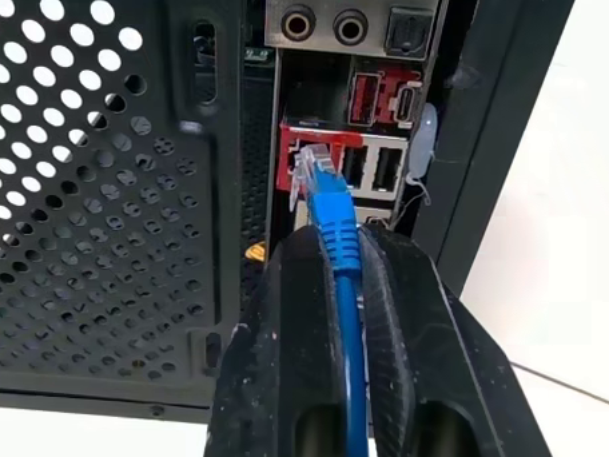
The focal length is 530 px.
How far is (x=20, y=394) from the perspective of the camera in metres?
0.206

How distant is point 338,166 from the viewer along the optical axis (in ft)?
0.456

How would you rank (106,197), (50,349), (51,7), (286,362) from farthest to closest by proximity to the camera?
1. (50,349)
2. (106,197)
3. (51,7)
4. (286,362)

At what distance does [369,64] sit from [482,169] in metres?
0.041

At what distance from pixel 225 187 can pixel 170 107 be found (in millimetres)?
28

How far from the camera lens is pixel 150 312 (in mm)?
178

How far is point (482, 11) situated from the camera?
0.364 feet

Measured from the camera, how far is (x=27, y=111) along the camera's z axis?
12.4 cm

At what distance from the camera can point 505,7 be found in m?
0.110

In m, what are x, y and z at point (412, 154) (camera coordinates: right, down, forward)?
(0.027, -0.019, 0.135)

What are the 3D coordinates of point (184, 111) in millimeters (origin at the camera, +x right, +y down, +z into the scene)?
(-29, -29, 127)

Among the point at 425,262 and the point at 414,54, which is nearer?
the point at 425,262

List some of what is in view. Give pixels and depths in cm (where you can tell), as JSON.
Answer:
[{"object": "blue ethernet cable", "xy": [339, 237]}, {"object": "port", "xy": [295, 151], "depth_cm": 13.6}]

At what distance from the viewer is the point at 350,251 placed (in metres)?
0.090

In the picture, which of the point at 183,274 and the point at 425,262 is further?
the point at 183,274

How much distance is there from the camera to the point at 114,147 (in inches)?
5.21

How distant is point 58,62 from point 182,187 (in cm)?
4.4
